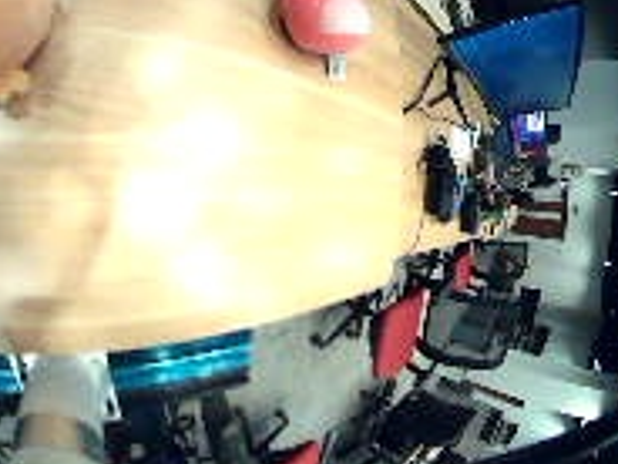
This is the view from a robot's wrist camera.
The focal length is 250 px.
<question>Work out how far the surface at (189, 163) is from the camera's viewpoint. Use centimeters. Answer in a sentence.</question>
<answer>The camera is 22.4 cm from the surface at (189, 163).</answer>
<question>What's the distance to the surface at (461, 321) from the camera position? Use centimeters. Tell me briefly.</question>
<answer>405.3 cm, roughly.</answer>
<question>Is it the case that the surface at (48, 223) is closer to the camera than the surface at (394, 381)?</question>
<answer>yep</answer>
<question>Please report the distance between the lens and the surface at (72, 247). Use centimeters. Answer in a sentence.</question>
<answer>I'd say 16.3 cm.</answer>
